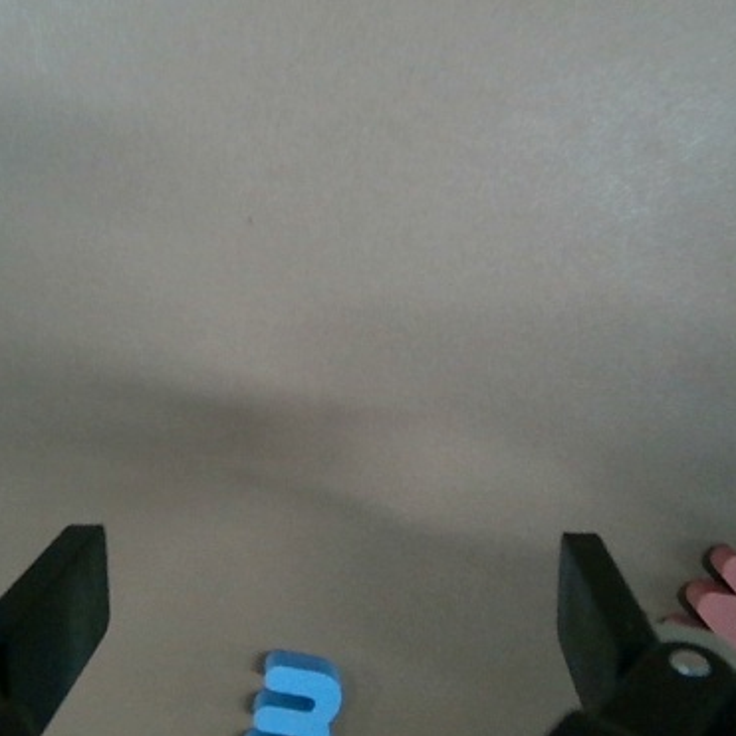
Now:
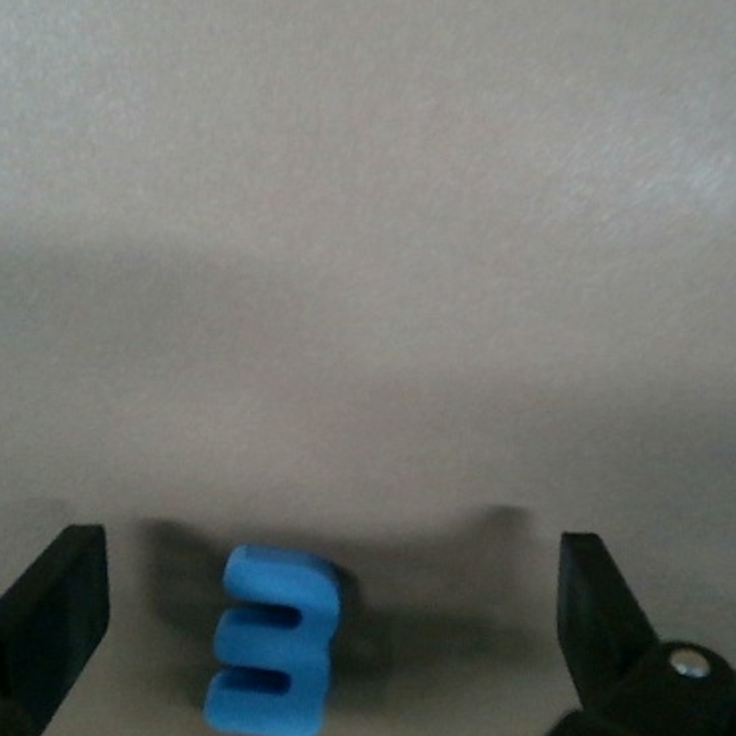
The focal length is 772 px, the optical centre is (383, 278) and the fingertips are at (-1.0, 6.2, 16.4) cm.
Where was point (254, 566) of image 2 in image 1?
[281, 669]
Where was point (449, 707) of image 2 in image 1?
out of view
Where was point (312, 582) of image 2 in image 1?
[323, 681]
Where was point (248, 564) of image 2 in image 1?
[277, 667]
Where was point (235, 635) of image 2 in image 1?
[265, 713]
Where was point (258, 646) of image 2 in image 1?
[282, 721]
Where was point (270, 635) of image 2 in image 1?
[291, 715]
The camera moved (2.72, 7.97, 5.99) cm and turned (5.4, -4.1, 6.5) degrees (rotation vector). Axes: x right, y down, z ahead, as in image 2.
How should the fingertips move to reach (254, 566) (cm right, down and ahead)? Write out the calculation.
Match in image 1: (281, 669)
Lens distortion: small
Without the rotation = (281, 669) rotated by (-5.4, 4.1, -6.5) degrees = (384, 769)
Parallax in y = 769 - 566 = 203 px
Pixels from centre = 769 - 278 = 491 px
Depth = (focal length * move down - pixels from centre * move ahead) / parallax = (772 * 7.97 - 491 * 5.99) / 203 = (6152.84 - 2941.09) / 203 = 3211.75 / 203 = 15.8 cm
Right of the camera = (x - centre x) * depth / focal length = (254 - 383) * 15.8 / 772 = -2.6 cm
Down from the camera = (y - centre y) * depth / focal length = (566 - 278) * 15.8 / 772 = 5.9 cm
Offset = (right, down, depth) - fingertips = (-2.6, 5.9, 15.8) - (-1.0, 6.2, 16.4) = (-1.6, -0.3, -0.6) cm
Between the fingers? yes
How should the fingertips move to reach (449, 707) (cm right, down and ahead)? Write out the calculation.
Match in image 1: out of view, so can't triangulate
Depth: about 16.3 cm
Right of the camera = (x - centre x) * depth / focal length = (449 - 383) * 16.3 / 772 = 1.4 cm
Down from the camera = (y - centre y) * depth / focal length = (707 - 278) * 16.3 / 772 = 9.1 cm
Offset = (right, down, depth) - fingertips = (1.4, 9.1, 16.3) - (-1.0, 6.2, 16.4) = (2.4, 2.9, -0.1) cm
Between the fingers? no
